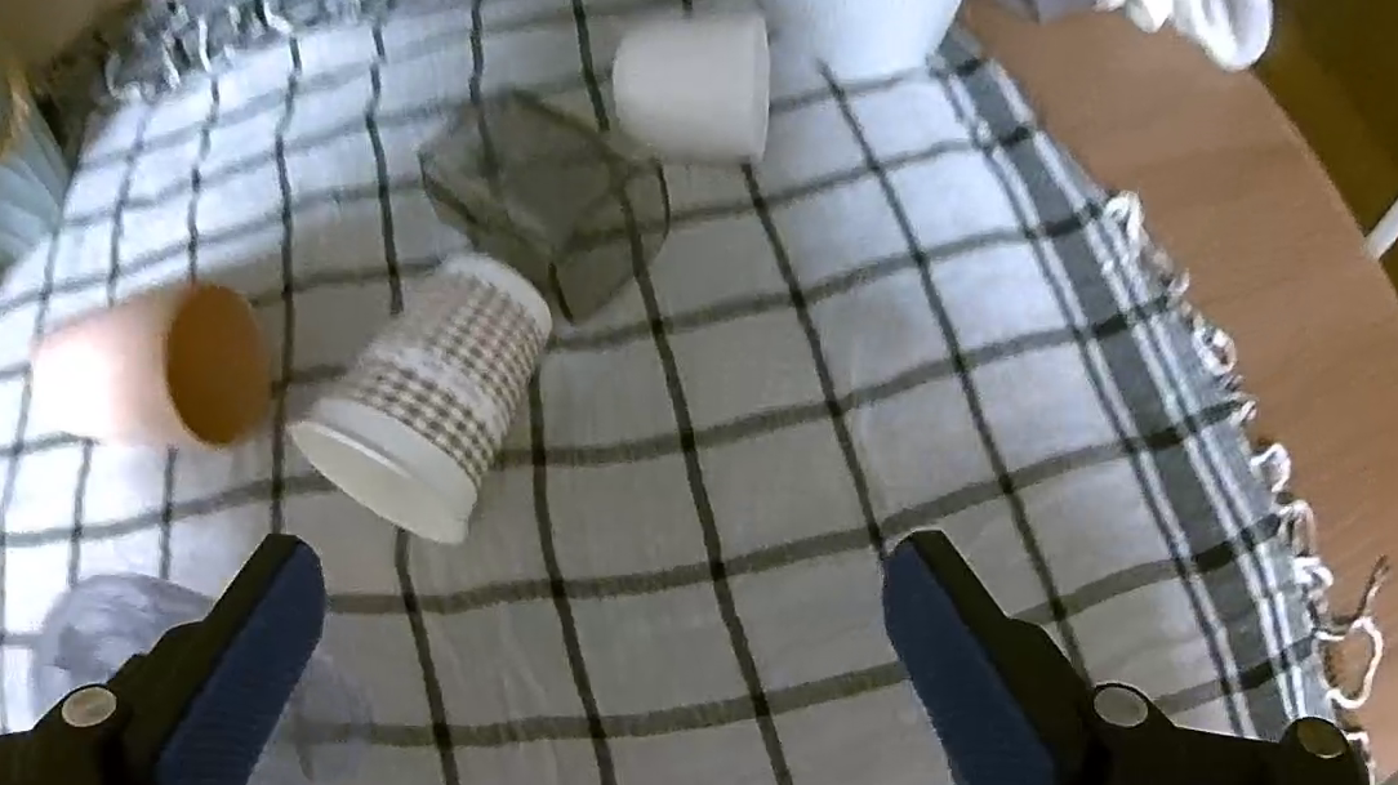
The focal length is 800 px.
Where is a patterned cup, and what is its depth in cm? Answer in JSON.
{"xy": [408, 432], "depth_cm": 25.4}
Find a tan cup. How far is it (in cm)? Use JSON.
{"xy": [192, 344], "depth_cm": 31.6}
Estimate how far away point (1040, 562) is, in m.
0.241
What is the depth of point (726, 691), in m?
0.245
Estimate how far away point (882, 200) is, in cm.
32.8
